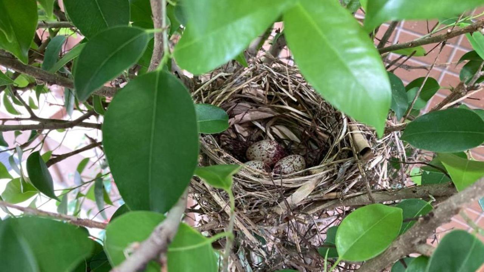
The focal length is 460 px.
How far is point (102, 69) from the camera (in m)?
0.149
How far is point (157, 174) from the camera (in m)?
0.143
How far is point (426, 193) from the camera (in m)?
0.201
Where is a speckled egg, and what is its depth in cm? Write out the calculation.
Location: (266, 152)
Endpoints: (246, 152), (285, 152)
Span in the image = 285 - 246 = 39 px
Real span ≈ 2.6 cm
Depth = focal length * real span / span in the image = 460 * 2.6 / 39 = 30.7 cm
